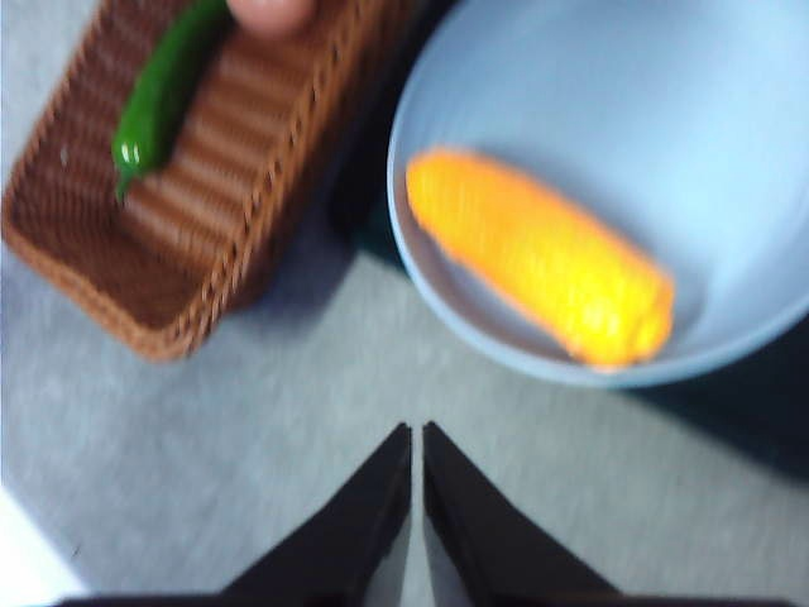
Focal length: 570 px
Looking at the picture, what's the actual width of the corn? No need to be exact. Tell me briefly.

About 5 cm.

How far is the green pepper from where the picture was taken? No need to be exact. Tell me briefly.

About 34 cm.

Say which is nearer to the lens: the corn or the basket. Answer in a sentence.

The corn sits closer.

